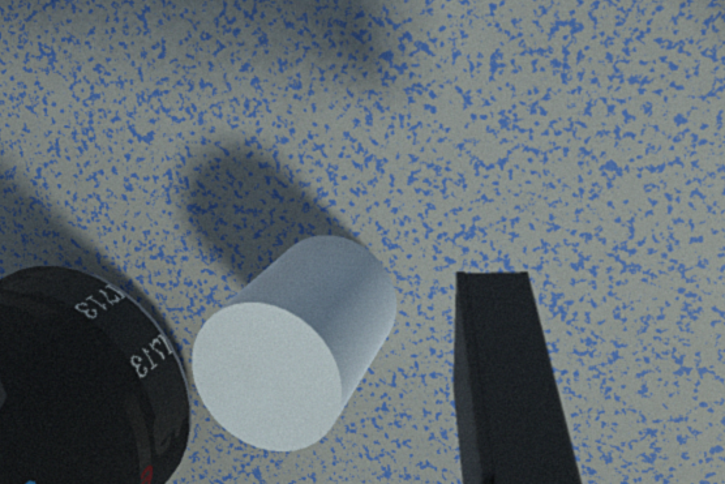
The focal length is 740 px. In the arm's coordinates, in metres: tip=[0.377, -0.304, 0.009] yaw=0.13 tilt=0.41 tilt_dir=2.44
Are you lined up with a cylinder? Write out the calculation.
Cylinder: at (295, 343)
Spot straight below the gripper: (373, 191)
Gap right in the picture: about -0.003 m
Gap up in the picture: about -0.018 m
Picture right, in the arm's axes = (cos(yaw), sin(yaw)) = (cos(0.13), sin(0.13)) = (0.992, 0.130)
Picture up, in the arm's axes = (-sin(yaw), cos(yaw)) = (-0.130, 0.992)
Move = gap right * picture right + gap up * picture up = -0.003 * (0.992, 0.130) + (-0.018) * (-0.130, 0.992) = (-0.001, -0.018) m
New position = tip + move = (0.377, -0.304) + (-0.001, -0.018) = (0.376, -0.322) m
Distance to move = sqrt((-0.001)^2 + (-0.018)^2) = 0.018 m
Lined up (within 0.02 m)? 0.018 < 0.02, so yes
